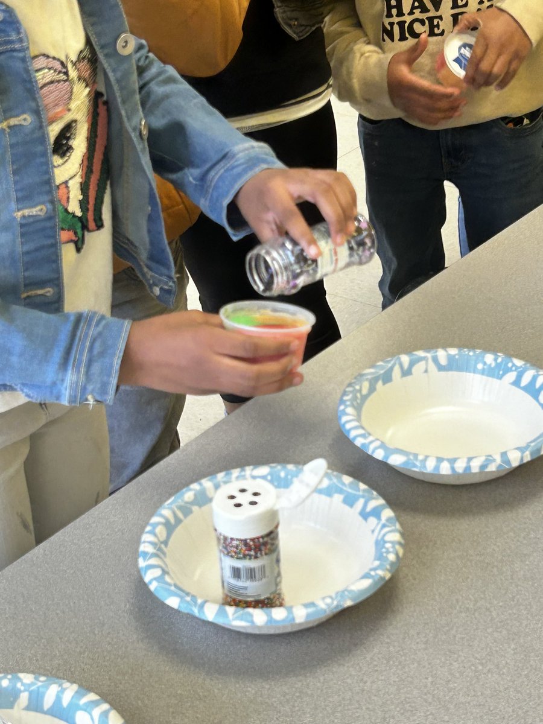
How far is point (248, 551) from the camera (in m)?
0.624
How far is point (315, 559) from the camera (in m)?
0.729
